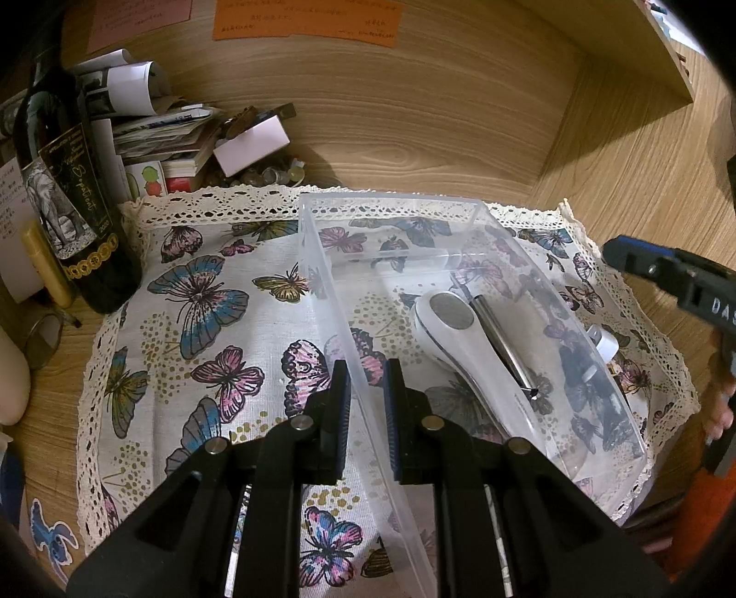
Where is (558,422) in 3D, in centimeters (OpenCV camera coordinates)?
(15.2, 10.0, 17.2)

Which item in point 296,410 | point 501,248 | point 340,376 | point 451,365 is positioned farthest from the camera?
point 501,248

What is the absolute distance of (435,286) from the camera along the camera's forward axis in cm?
24.9

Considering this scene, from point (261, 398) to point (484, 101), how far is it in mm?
420

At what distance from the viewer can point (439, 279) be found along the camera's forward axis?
0.26 m

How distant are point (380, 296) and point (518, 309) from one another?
11.7cm

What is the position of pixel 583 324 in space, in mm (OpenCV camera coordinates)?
(249, 30, 257)

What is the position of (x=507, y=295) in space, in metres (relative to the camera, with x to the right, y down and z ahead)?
(0.119, -0.002, 0.221)

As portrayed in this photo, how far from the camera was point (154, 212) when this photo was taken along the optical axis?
0.19 meters

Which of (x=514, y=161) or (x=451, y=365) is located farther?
(x=514, y=161)

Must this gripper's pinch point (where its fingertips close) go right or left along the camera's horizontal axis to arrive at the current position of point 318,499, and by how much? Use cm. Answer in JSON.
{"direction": "left", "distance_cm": 2.7}

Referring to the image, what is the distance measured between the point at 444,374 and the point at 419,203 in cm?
12.9

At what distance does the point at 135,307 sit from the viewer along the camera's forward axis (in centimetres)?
17.2

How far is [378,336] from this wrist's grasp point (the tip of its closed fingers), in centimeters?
7.3

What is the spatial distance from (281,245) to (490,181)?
34.6 centimetres

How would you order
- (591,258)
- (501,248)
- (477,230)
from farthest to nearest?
(591,258) → (477,230) → (501,248)

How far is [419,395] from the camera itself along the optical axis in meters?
0.09

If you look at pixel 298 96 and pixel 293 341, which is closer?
pixel 293 341

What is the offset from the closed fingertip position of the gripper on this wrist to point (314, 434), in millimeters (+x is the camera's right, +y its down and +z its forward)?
(-15, 5, -56)

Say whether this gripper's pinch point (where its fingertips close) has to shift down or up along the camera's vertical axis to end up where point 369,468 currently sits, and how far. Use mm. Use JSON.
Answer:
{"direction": "down", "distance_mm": 57}

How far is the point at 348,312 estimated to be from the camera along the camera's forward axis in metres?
0.21

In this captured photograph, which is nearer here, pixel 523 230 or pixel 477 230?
pixel 477 230

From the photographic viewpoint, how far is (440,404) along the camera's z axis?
174mm

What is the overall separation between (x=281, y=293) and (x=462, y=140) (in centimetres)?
32.2

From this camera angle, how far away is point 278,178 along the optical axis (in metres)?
0.24

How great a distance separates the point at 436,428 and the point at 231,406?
129 millimetres

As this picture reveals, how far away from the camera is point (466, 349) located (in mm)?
171
